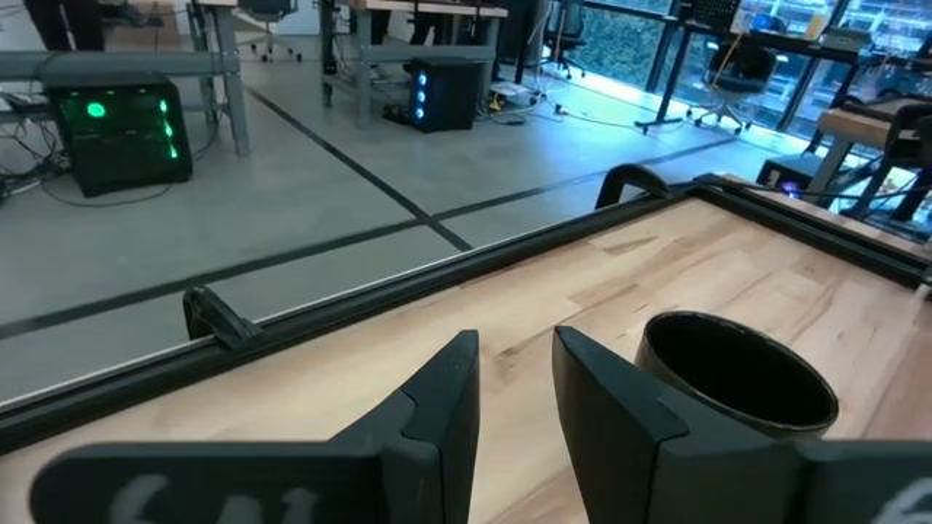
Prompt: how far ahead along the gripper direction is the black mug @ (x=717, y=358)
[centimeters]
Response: 19.7

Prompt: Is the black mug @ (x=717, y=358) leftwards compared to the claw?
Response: no

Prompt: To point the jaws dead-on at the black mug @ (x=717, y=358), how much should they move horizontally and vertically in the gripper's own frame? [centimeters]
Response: right by 16.5, then down by 12.1

